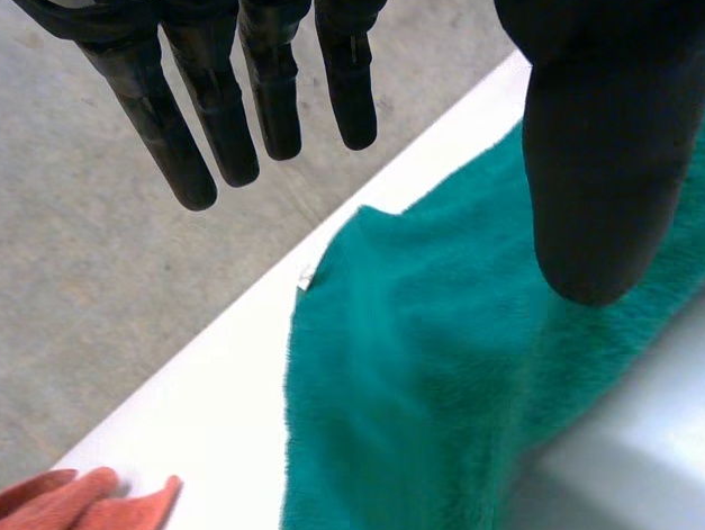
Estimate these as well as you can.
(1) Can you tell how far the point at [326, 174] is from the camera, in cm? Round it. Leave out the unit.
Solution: 69
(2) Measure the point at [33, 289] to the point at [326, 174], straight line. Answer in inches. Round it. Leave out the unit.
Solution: 17
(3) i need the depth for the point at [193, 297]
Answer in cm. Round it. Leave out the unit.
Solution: 63
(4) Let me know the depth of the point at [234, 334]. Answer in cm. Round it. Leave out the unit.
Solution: 51
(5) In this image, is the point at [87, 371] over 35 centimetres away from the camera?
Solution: Yep
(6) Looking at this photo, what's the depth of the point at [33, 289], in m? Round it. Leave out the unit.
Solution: 0.55
